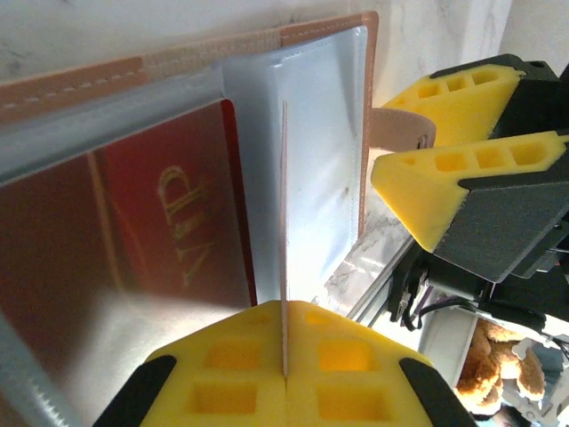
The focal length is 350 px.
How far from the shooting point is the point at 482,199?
0.375 feet

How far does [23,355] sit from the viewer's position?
6.3cm

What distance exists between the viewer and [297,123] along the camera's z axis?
97 mm

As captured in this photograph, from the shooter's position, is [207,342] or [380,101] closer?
[207,342]

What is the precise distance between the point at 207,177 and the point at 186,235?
0.015 m

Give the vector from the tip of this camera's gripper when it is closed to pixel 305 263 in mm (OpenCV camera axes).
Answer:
(7, -11, 33)

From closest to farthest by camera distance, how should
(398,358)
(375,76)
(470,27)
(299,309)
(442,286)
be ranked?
(398,358), (299,309), (375,76), (470,27), (442,286)

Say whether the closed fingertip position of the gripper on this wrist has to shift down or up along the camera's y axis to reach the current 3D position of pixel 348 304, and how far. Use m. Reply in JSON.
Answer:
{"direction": "down", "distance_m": 0.032}

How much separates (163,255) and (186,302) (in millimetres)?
18

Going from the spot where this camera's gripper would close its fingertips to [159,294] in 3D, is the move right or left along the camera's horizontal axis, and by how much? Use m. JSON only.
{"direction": "left", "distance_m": 0.031}

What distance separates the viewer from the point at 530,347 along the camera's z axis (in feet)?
2.274

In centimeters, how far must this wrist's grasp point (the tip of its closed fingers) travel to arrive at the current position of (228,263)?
2.3

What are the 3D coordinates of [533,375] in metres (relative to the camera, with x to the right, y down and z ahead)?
(0.485, 0.317, 0.667)

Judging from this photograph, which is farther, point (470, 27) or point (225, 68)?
point (470, 27)

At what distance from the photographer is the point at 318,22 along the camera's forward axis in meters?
0.116

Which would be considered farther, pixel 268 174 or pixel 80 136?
pixel 268 174

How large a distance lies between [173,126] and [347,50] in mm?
66

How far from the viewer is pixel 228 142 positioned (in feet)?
0.287

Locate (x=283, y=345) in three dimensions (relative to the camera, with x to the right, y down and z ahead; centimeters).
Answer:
(0.0, 2.6, 6.7)

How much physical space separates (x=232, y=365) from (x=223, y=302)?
34 mm

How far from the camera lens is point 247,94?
0.085 metres

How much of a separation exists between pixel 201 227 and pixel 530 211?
0.345ft

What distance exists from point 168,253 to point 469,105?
0.145 meters

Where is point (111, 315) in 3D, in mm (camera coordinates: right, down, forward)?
(-37, 23, 75)

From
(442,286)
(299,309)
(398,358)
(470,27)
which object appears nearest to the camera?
(398,358)

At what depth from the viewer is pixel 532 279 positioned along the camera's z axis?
12.70 inches

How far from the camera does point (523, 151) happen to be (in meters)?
0.119
